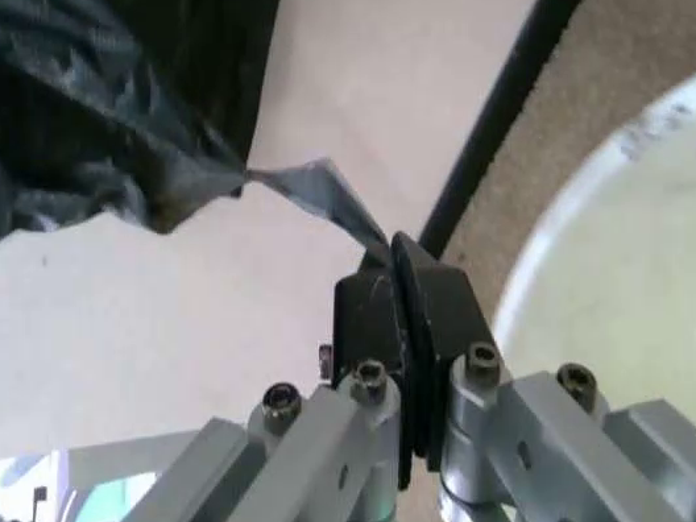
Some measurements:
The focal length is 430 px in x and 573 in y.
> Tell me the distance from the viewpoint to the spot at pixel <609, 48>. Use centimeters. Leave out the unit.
44.2
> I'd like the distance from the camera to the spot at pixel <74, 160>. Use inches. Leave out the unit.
11.2
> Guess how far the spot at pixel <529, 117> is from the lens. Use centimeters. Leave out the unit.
51.8
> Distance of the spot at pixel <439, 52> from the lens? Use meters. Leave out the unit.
0.424
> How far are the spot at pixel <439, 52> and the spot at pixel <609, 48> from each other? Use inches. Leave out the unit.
7.1
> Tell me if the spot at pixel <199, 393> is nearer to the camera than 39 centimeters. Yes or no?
No.
